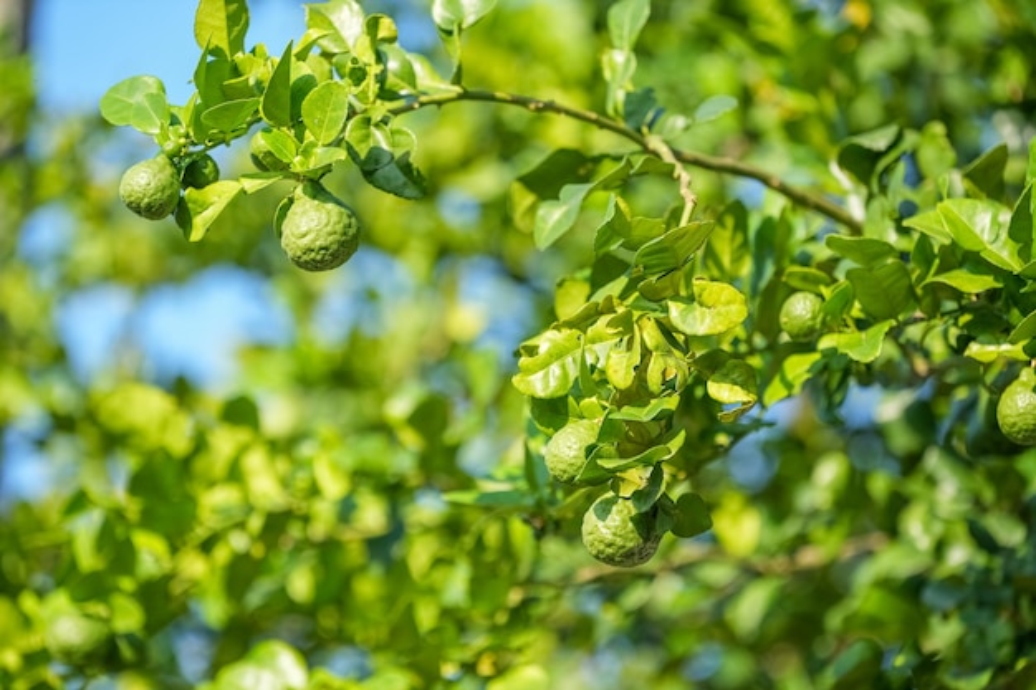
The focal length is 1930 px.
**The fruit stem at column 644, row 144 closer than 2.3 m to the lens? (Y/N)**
Y

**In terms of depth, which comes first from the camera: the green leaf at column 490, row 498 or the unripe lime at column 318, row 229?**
the unripe lime

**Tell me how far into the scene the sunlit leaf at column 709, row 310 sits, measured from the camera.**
1.04 m

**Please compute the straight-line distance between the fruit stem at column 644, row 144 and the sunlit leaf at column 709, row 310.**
0.19 m

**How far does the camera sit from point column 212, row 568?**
1.55 m

